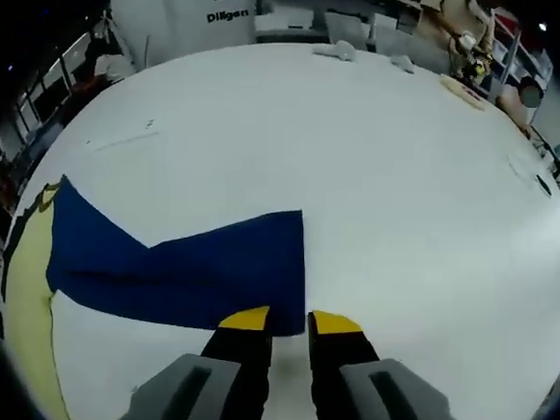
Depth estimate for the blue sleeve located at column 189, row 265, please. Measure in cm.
12.5 centimeters
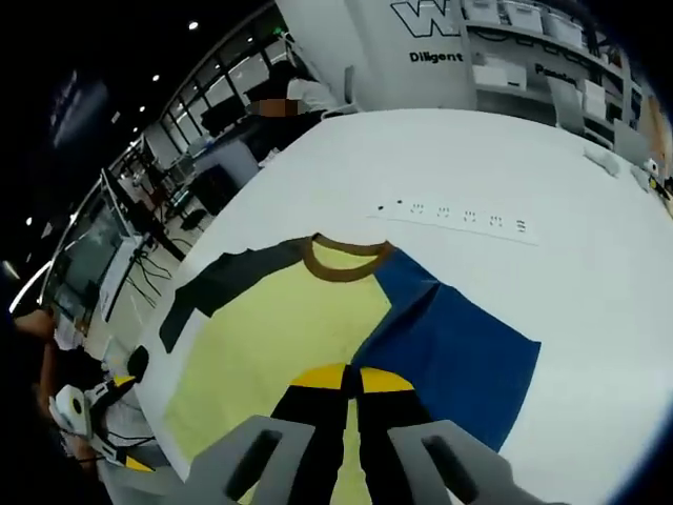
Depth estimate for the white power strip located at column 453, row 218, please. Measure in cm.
30.1 centimeters
